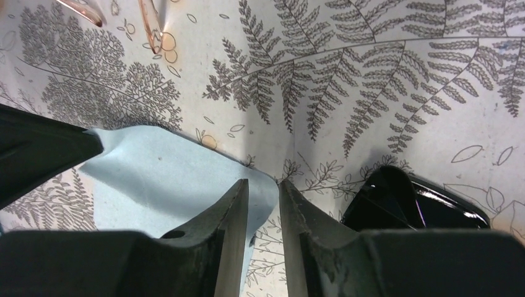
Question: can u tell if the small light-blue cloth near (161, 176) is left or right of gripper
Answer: Left.

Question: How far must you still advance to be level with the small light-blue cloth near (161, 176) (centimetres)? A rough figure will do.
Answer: 2 cm.

